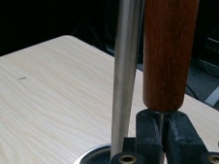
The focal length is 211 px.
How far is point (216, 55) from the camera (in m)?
2.016
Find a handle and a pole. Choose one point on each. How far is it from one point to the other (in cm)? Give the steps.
Handle: at (169, 51), depth ≈ 8.1 cm
Pole: at (126, 70), depth ≈ 16.8 cm
Difference in the image plane ≈ 2.5 cm
Depth difference = 16.8 - 8.1 = 8.7 cm
Distance = √(difference in the image plane² + depth difference²) = √(2.5² + 8.7²) = 9.1 cm
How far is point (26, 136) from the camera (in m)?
0.357
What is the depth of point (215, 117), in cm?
45.3
